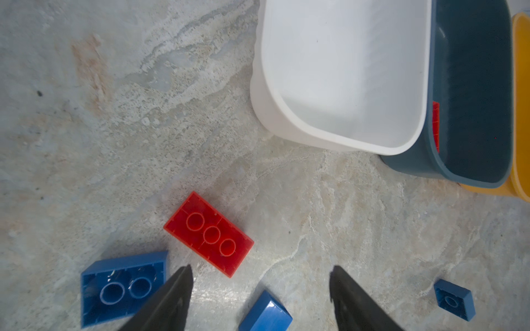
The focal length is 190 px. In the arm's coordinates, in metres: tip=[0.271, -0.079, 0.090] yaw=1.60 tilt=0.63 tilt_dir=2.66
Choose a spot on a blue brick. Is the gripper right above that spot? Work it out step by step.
Blue brick: pixel (267, 316)
Going straight down, the gripper lands at: (233, 241)
Error right in the picture ≈ 0.033 m
Error up in the picture ≈ -0.066 m
Picture right, in the arm's axes = (cos(yaw), sin(yaw)) = (cos(1.60), sin(1.60)) = (-0.029, 1.000)
Picture up, in the arm's axes = (-sin(yaw), cos(yaw)) = (-1.000, -0.029)
Move = error right * picture right + error up * picture up = 0.033 * (-0.029, 1.000) + (-0.066) * (-1.000, -0.029) = (0.065, 0.035) m
New position = tip + move = (0.271, -0.079) + (0.065, 0.035) = (0.336, -0.044) m
Length of the move = sqrt(0.065^2 + 0.035^2) = 0.074 m
Lined up (within 0.02 m)? 0.074 >= 0.02, so no
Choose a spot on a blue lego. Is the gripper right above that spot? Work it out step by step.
Blue lego: pixel (453, 297)
Going straight down, the gripper lands at: (233, 241)
Error right in the picture ≈ 0.306 m
Error up in the picture ≈ -0.101 m
Picture right, in the arm's axes = (cos(yaw), sin(yaw)) = (cos(1.60), sin(1.60)) = (-0.029, 1.000)
Picture up, in the arm's axes = (-sin(yaw), cos(yaw)) = (-1.000, -0.029)
Move = error right * picture right + error up * picture up = 0.306 * (-0.029, 1.000) + (-0.101) * (-1.000, -0.029) = (0.092, 0.309) m
New position = tip + move = (0.271, -0.079) + (0.092, 0.309) = (0.363, 0.230) m
Length of the move = sqrt(0.092^2 + 0.309^2) = 0.322 m
Lined up (within 0.02 m)? 0.322 >= 0.02, so no
